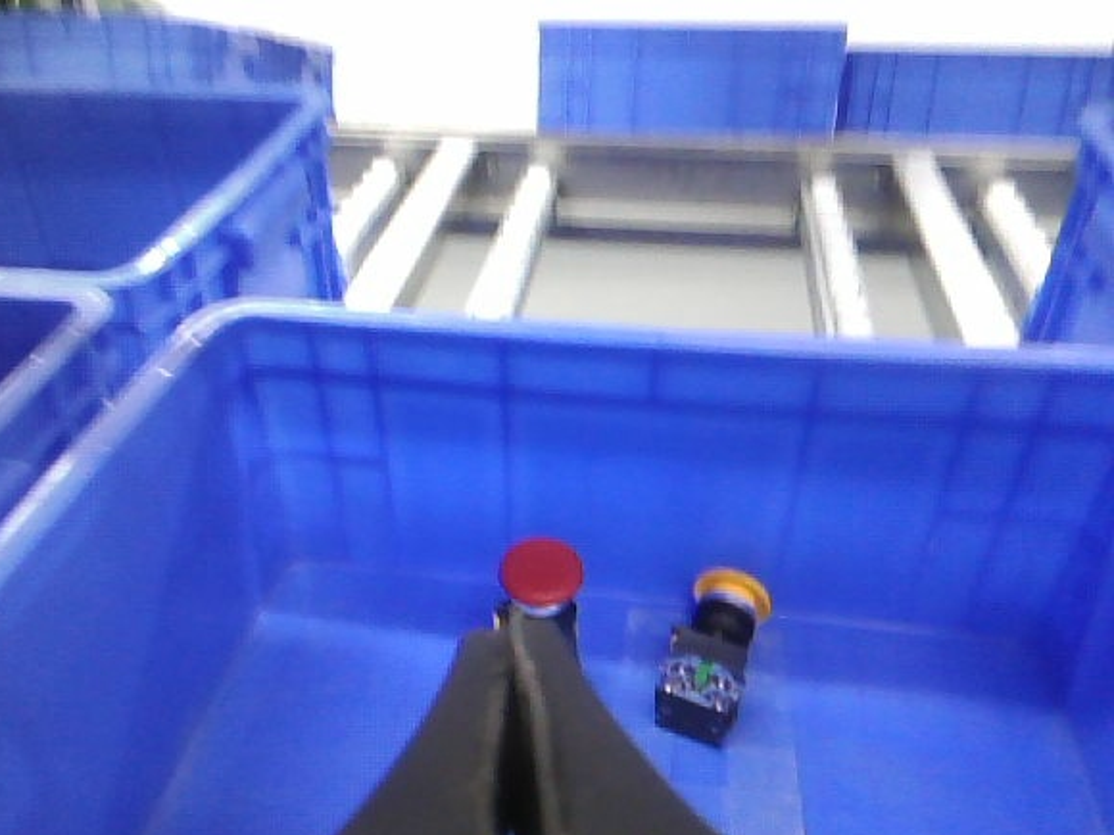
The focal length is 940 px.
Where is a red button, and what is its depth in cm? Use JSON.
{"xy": [542, 569], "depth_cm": 40.0}
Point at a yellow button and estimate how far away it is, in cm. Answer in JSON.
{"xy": [730, 584], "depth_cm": 43.8}
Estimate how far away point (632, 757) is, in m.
0.083
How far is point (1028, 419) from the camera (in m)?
0.381
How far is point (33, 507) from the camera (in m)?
0.313
